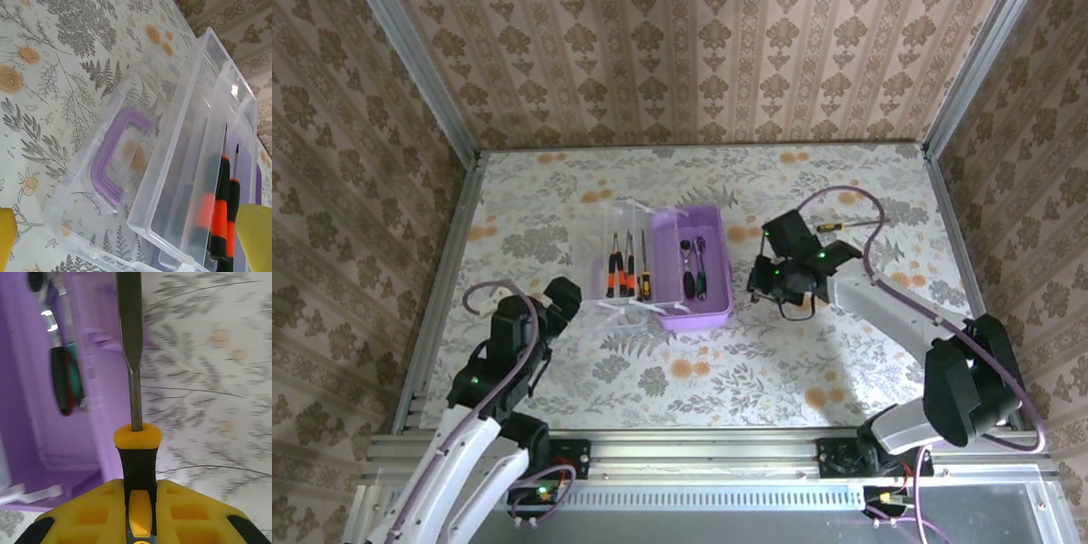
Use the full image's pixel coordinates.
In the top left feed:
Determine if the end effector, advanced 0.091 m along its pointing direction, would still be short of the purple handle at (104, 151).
Yes.
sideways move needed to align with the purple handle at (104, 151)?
0.023 m left.
